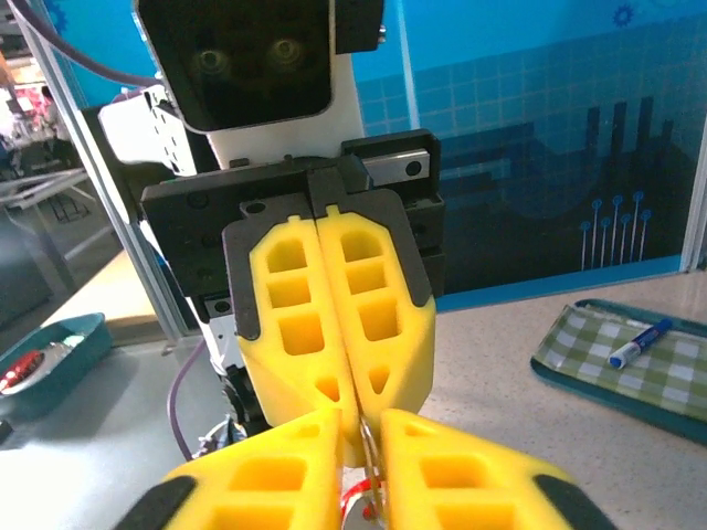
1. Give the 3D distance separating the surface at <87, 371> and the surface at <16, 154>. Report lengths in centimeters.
414
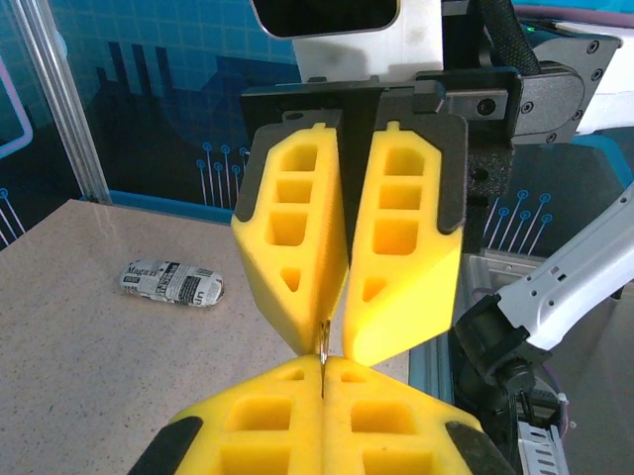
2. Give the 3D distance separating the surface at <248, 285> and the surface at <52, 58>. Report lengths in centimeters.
52
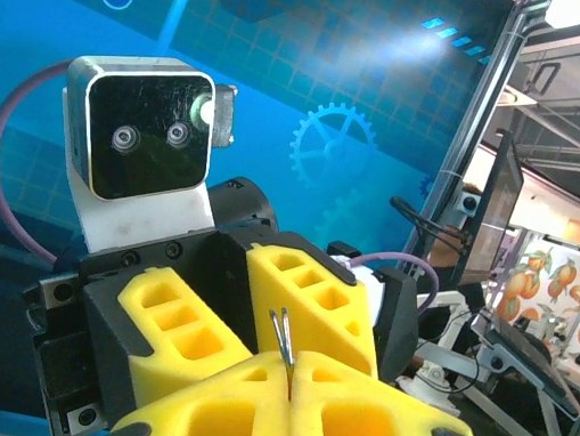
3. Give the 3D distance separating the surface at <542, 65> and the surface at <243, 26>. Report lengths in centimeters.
450
